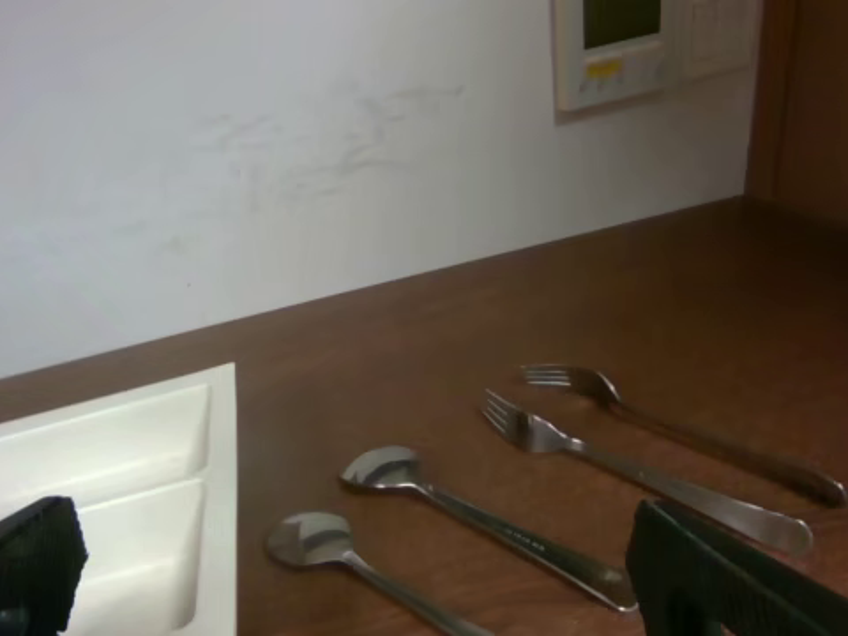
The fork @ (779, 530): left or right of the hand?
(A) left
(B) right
(B)
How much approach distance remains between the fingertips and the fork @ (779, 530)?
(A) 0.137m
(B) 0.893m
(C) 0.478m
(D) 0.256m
(A)
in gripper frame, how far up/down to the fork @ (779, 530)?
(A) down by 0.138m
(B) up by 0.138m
(A)
